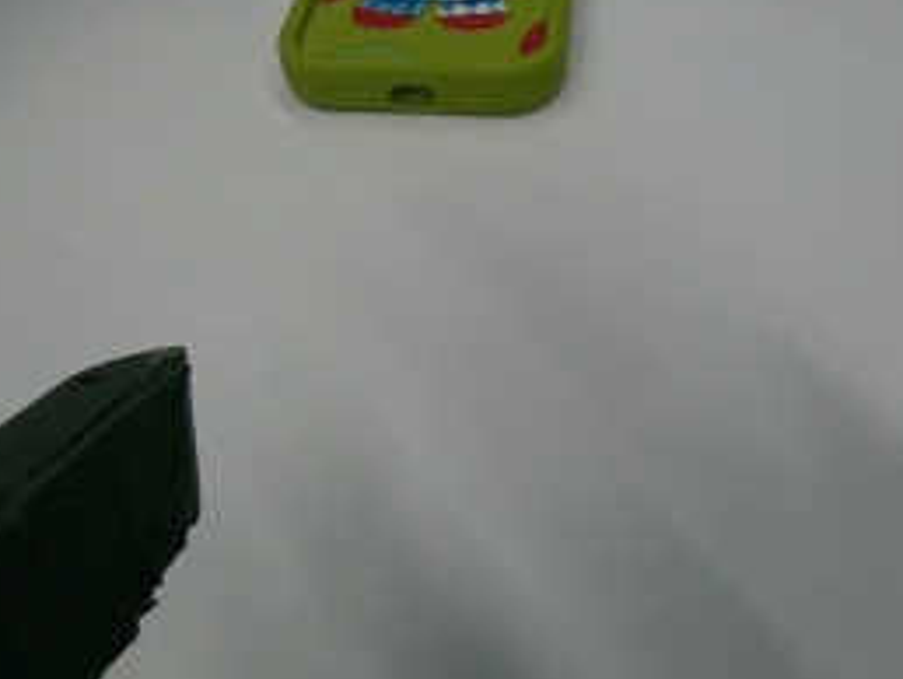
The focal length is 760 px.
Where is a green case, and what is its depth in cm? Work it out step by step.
Pixel: (425, 26)
Edges: (295, 5), (568, 5)
Size in the image = 568 - 295 = 273 px
Real size: about 7.4 cm
Depth = focal length * real size / size in the image = 760 * 7.4 / 273 = 20.6 cm
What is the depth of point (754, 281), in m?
0.161
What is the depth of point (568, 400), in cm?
14.8
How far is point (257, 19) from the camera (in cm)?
22.6
